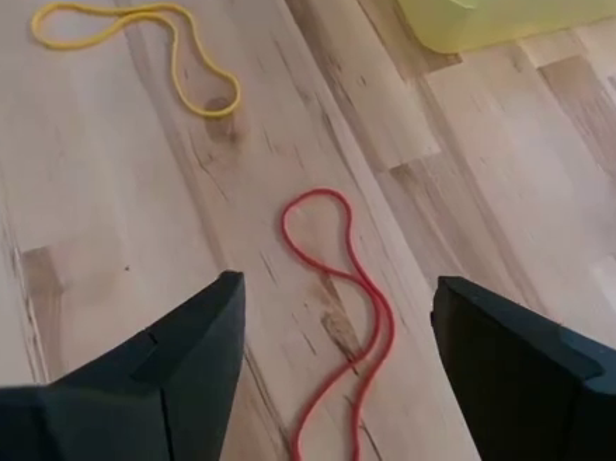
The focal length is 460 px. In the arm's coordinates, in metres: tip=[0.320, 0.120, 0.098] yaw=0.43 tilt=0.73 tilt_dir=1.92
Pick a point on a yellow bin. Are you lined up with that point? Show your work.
Yellow bin: at (472, 10)
Going straight down, the gripper lands at: (308, 334)
Error right in the picture: about 0.081 m
Error up in the picture: about 0.158 m
Picture right, in the arm's axes = (cos(yaw), sin(yaw)) = (cos(0.43), sin(0.43)) = (0.909, 0.417)
Picture up, in the arm's axes = (-sin(yaw), cos(yaw)) = (-0.417, 0.909)
Move = error right * picture right + error up * picture up = 0.081 * (0.909, 0.417) + 0.158 * (-0.417, 0.909) = (0.008, 0.177) m
New position = tip + move = (0.320, 0.120) + (0.008, 0.177) = (0.328, 0.297) m
Distance to move = sqrt(0.008^2 + 0.177^2) = 0.177 m
Lined up (within 0.02 m)? 0.177 >= 0.02, so no
